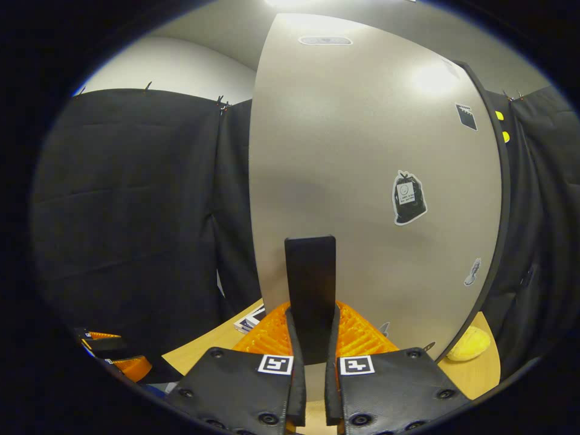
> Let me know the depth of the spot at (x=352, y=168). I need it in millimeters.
128
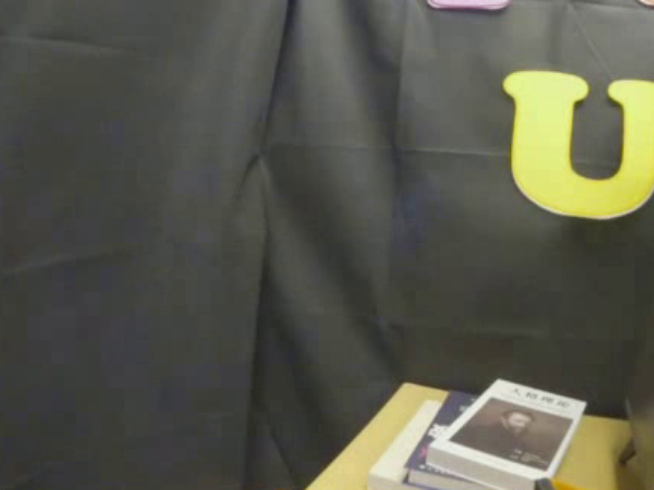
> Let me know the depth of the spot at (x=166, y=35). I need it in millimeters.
782
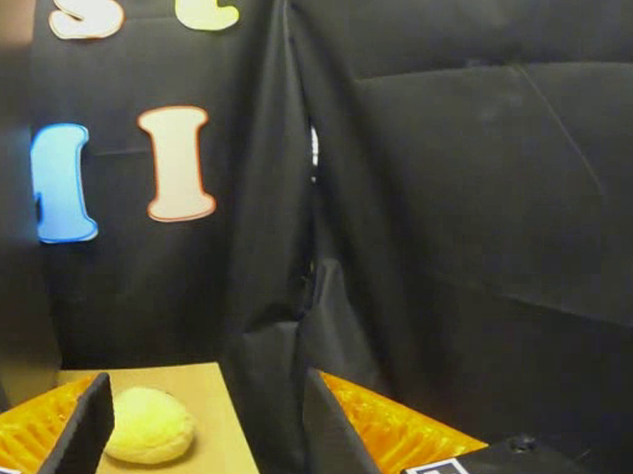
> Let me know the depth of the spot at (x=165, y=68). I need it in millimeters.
795
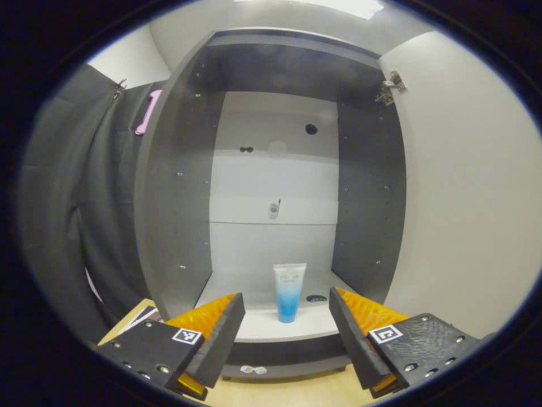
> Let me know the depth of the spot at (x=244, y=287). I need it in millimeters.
413
